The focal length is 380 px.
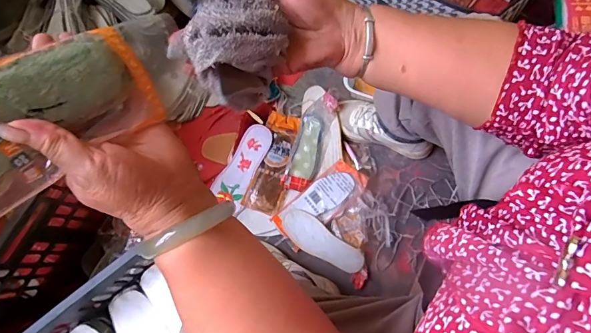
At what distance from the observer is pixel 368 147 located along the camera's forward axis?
0.85 metres

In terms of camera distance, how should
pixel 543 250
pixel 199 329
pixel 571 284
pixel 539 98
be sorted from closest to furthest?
pixel 571 284 → pixel 543 250 → pixel 199 329 → pixel 539 98

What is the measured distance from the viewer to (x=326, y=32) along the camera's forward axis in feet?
1.06

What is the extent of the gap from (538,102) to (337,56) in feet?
0.58

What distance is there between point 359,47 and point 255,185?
0.53 m

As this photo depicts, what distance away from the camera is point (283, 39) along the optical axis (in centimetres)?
30.5

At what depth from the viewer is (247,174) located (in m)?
0.83

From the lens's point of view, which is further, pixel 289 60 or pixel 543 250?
pixel 289 60

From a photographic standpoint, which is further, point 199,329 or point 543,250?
point 199,329

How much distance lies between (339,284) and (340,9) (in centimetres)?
60.0

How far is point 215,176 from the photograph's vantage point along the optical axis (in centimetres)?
86.3

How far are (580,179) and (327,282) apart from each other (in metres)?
0.57

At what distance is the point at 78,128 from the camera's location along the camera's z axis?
0.27 metres

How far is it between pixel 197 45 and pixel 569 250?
26.7 cm

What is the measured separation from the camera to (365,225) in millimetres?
793

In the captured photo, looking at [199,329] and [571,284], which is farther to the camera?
[199,329]

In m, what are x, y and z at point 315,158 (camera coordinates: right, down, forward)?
(0.046, -0.020, 0.825)

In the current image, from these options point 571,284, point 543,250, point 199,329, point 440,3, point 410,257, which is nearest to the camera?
point 571,284

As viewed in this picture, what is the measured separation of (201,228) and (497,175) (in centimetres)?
33.3

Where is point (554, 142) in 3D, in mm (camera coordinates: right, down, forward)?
(220, -20, 309)

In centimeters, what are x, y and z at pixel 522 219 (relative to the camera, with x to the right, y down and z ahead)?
(16.3, 3.8, 26.7)

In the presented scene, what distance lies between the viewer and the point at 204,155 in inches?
33.91

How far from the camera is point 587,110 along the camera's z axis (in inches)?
10.75
